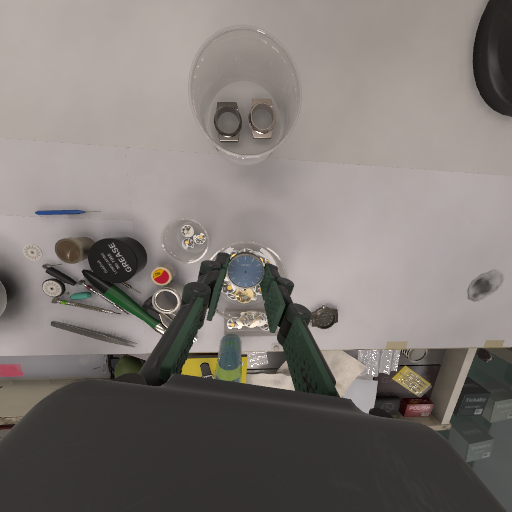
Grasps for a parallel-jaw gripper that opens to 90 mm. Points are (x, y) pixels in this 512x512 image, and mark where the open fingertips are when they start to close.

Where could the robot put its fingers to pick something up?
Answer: [[108, 230], [138, 283]]

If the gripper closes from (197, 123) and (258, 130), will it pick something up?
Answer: No

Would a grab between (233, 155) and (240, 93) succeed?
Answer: Yes

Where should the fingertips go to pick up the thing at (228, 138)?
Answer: [[218, 153], [237, 93]]

